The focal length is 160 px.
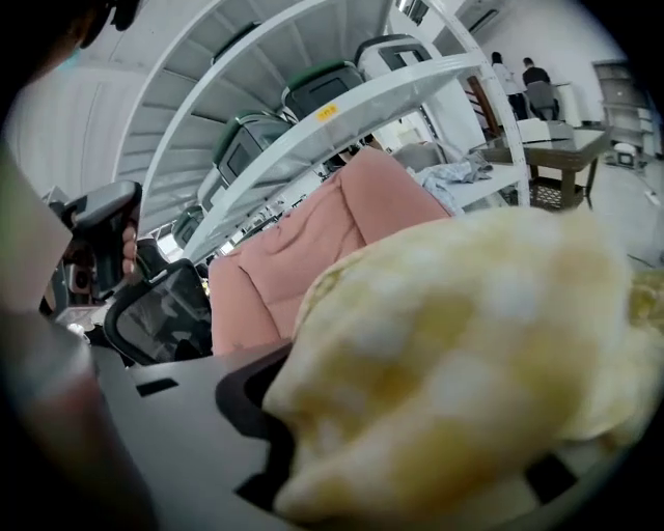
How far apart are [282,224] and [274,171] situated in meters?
0.264

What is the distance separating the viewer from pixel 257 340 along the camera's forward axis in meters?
0.383

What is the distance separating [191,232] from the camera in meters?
0.751

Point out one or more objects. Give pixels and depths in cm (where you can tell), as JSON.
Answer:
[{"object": "cloth", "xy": [476, 363]}, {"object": "armchair", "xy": [310, 249], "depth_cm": 38.3}]

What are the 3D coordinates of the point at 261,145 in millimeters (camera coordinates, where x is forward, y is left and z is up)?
(425, 235, 391)

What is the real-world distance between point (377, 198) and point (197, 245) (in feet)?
2.454

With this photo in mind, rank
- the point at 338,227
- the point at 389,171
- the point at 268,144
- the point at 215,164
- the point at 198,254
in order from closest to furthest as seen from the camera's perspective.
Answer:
the point at 389,171 → the point at 338,227 → the point at 268,144 → the point at 215,164 → the point at 198,254

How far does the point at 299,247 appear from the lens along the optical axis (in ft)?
1.276

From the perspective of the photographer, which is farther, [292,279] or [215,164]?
[215,164]

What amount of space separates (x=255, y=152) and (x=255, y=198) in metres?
0.373

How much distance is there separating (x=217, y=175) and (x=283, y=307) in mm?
714

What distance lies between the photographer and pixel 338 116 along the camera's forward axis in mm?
332

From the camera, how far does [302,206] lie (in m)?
0.395

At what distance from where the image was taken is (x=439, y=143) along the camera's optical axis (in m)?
0.715

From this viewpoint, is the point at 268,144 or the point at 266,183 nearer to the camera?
the point at 268,144

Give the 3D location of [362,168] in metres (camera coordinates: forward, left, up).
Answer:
(0.331, -0.070, 0.220)

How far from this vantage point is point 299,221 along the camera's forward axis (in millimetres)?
389

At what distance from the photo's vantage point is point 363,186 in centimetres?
33.1
